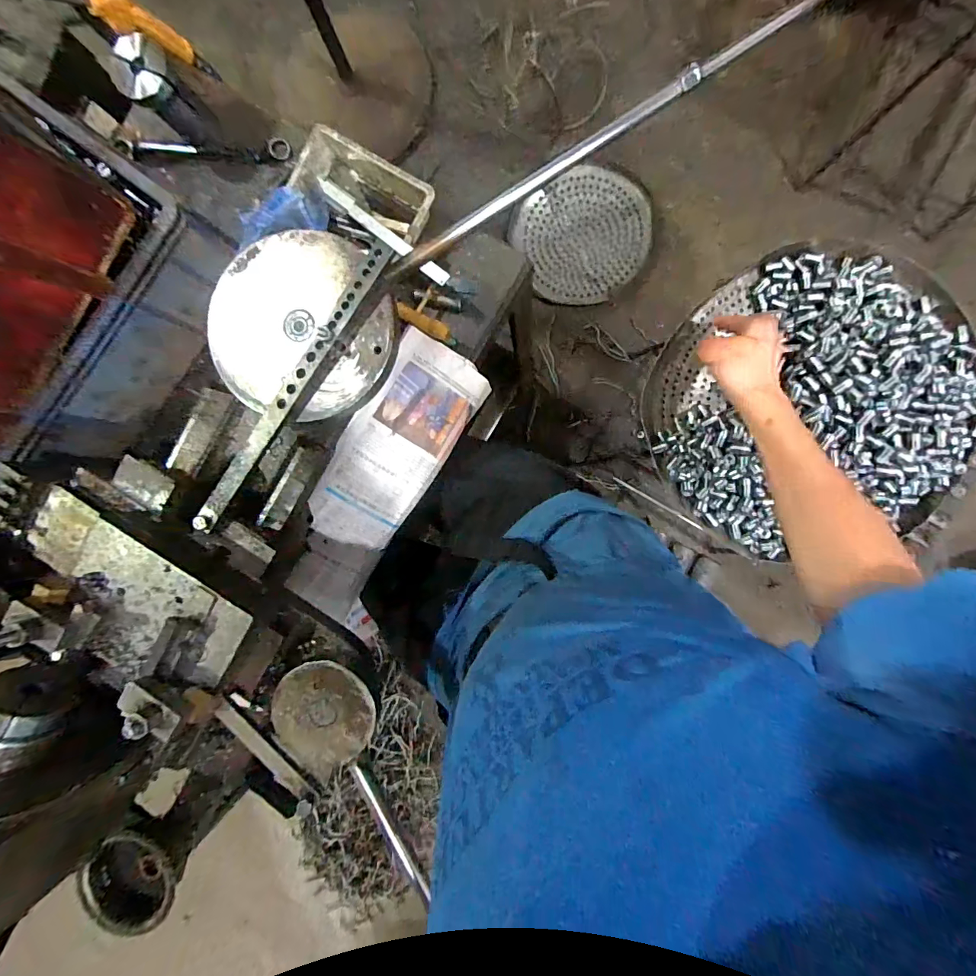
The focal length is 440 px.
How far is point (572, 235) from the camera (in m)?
1.243
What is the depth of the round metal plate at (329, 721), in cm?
42.1
